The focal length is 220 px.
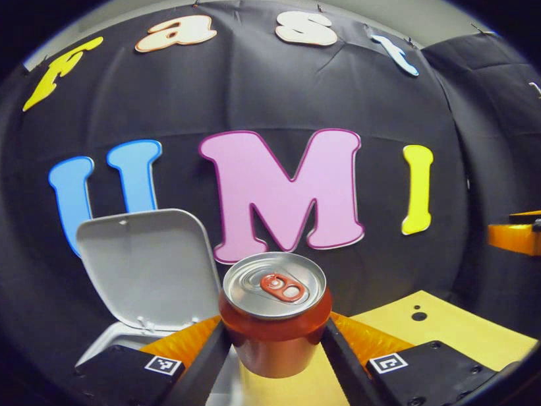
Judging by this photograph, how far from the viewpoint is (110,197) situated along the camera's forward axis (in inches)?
14.47

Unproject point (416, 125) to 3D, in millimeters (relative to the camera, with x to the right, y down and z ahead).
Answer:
(427, -273, 478)

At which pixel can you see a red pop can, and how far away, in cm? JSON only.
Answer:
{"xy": [275, 322], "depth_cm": 8.2}

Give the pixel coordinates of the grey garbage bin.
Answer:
(118, 337)

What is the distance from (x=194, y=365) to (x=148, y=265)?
19.4 cm

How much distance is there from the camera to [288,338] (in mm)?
79

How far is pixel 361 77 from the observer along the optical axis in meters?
0.45

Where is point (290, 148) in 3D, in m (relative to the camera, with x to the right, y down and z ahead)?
(0.040, -0.129, 0.424)

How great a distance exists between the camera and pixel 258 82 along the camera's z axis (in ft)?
1.32

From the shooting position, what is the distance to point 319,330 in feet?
0.30

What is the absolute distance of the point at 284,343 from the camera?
8.0 centimetres

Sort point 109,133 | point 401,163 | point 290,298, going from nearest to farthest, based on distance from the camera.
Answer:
1. point 290,298
2. point 109,133
3. point 401,163

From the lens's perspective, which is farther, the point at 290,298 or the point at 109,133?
the point at 109,133

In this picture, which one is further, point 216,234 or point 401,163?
point 401,163

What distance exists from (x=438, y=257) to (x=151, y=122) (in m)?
0.99

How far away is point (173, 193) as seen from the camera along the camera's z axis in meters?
0.40

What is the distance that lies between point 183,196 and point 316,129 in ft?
1.06

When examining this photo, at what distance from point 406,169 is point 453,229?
1.271 ft

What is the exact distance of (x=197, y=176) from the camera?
0.40 metres
